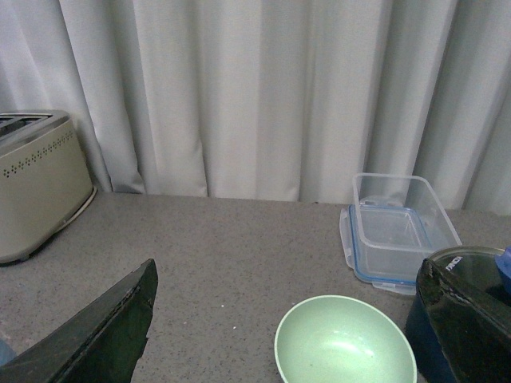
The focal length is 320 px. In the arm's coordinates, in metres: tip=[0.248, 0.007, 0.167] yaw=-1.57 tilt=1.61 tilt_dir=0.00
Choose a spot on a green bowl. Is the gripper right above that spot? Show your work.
Green bowl: pixel (346, 342)
Going straight down, the gripper lands: below the image
Offset right in the image ≈ 0.087 m
Offset up in the image ≈ 0.161 m
Image right, in the arm's axes = (cos(yaw), sin(yaw)) = (cos(-1.57), sin(-1.57)) = (0.001, -1.000)
Image up, in the arm's axes = (-sin(yaw), cos(yaw)) = (1.000, 0.001)
Move = offset right · image right + offset up · image up = 0.087 · (0.001, -1.000) + 0.161 · (1.000, 0.001) = (0.161, -0.087) m
Goal = tip + move = (0.248, 0.007) + (0.161, -0.087) = (0.409, -0.080) m
Distance to move = √(0.161² + (-0.087)²) = 0.183 m
Lined up (within 0.02 m)? 0.183 ≥ 0.02, so no
